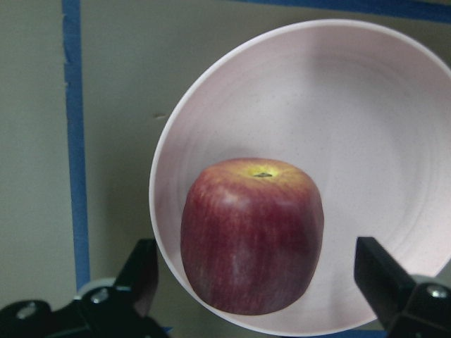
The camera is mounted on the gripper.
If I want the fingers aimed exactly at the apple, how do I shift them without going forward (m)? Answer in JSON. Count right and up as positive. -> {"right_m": -0.002, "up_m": 0.020}
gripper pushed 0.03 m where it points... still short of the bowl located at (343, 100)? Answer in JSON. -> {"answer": true}
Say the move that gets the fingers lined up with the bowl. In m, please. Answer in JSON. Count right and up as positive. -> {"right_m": 0.054, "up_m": 0.070}
